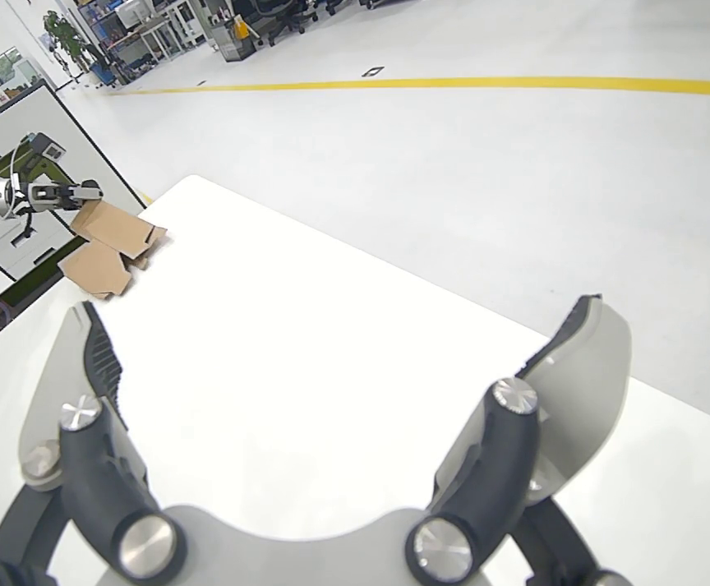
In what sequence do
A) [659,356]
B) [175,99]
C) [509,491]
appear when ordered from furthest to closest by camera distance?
[175,99] > [659,356] > [509,491]

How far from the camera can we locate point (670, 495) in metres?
0.23

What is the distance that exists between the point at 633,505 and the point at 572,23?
254.0 cm

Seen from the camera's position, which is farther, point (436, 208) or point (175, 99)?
point (175, 99)

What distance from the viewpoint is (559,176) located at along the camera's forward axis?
4.333 feet

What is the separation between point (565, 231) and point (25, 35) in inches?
296.70

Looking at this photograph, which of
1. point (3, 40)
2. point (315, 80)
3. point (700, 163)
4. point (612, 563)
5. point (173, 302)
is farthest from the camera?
point (3, 40)

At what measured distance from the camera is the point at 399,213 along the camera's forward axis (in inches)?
58.26

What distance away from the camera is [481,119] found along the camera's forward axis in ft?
5.55

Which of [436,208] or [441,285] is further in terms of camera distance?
[436,208]

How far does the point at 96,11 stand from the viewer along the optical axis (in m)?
4.33

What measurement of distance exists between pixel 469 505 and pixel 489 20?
3.01 meters

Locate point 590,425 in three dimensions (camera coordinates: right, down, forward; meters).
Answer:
(0.046, 0.026, 0.081)

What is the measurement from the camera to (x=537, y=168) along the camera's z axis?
1.38m

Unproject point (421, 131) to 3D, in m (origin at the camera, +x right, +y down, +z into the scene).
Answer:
(0.300, -0.760, 1.802)

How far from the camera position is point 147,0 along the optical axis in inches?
171.08

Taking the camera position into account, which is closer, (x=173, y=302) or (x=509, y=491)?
(x=509, y=491)

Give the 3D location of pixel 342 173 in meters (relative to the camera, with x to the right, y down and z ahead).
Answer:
(-0.067, -0.566, 1.800)

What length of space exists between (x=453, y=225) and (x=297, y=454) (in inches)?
45.21

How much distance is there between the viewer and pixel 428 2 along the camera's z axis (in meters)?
3.00

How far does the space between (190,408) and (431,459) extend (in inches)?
9.67

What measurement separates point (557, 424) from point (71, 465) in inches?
3.71

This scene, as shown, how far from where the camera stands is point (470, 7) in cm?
263.1
